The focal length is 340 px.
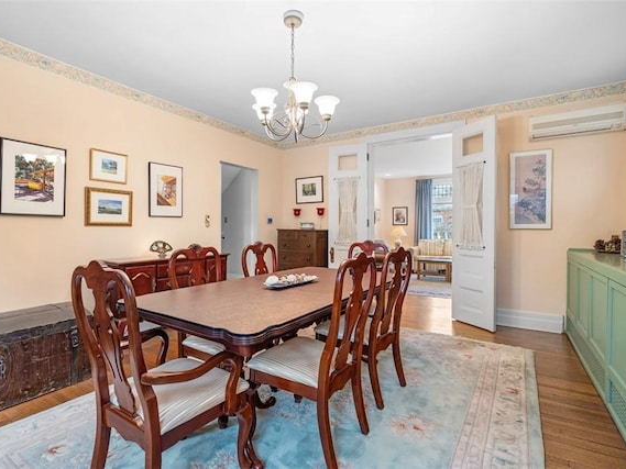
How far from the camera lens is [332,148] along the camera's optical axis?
5070 mm

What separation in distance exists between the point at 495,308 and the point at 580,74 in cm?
241

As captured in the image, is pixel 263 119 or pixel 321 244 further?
pixel 321 244

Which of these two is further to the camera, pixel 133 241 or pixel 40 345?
pixel 133 241

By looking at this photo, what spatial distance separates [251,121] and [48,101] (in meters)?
2.18

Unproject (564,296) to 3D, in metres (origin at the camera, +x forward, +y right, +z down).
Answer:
(3.69, 2.69, 0.66)

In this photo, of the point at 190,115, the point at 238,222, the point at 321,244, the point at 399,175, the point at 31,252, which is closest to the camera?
the point at 31,252

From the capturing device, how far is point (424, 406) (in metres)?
2.11

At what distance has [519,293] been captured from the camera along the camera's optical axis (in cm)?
392

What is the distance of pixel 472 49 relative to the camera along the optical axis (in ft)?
8.79

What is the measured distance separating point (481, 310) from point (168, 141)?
13.0 feet

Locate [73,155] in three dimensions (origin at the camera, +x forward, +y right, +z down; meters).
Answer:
(2.93, -2.14, -0.70)

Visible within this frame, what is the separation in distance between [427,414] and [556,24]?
2.72 metres

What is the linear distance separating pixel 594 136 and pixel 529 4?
2.10 metres

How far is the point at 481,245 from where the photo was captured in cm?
377

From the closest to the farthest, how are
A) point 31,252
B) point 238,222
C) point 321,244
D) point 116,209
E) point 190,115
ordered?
point 31,252 → point 116,209 → point 190,115 → point 321,244 → point 238,222

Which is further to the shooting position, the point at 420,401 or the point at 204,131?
the point at 204,131

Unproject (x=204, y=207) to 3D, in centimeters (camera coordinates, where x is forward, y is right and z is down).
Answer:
(425, -139, -35)

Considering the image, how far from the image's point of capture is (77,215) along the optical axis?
9.74 feet

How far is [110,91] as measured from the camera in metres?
3.19

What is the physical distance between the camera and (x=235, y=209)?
600 cm

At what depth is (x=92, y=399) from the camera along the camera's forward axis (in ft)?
6.97

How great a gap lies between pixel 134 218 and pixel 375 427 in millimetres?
2995
